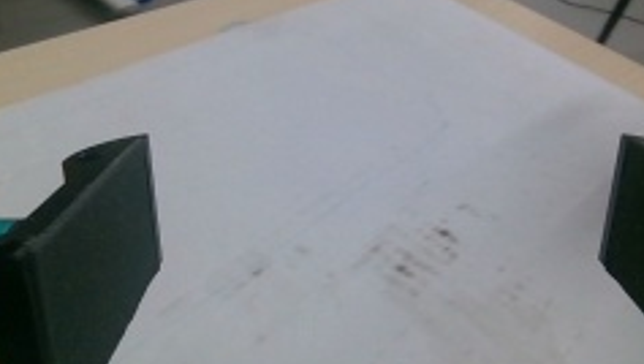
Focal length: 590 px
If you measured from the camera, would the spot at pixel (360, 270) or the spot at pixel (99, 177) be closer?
spot at pixel (99, 177)
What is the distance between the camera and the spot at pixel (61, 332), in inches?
2.7
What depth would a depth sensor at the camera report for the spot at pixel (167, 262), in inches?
12.9
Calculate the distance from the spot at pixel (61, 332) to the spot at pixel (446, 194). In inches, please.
14.1
